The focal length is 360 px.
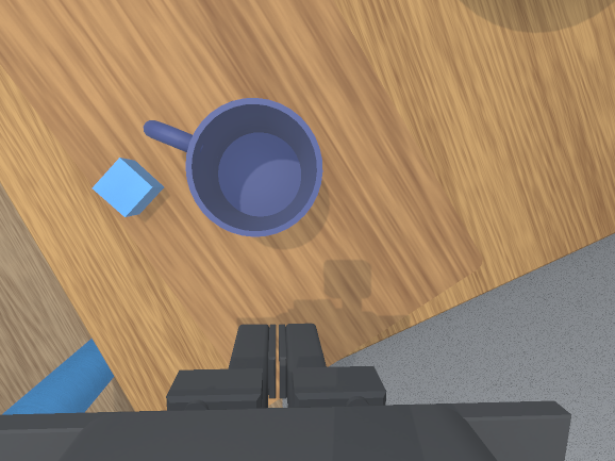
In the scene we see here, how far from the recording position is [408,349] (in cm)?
87.0

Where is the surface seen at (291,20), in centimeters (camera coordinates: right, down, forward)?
(-1.3, -15.3, 27.1)

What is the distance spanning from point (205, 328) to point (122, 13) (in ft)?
0.795

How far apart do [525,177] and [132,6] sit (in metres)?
0.328

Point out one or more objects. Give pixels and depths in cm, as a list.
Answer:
- cube (128,187): 24.5 cm
- mug (249,165): 27.6 cm

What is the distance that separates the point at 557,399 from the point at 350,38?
2.039ft

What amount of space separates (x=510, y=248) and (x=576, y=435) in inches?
15.41

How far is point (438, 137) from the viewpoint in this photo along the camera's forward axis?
295 millimetres

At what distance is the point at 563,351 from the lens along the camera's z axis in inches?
26.28

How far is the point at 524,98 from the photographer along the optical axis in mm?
298

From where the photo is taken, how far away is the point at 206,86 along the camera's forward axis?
27.0 cm

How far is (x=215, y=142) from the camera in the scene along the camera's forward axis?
22.3 cm

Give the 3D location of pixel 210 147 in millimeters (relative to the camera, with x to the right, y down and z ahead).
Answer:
(-59, -49, 217)

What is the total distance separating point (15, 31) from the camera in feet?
0.827

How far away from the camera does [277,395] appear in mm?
304
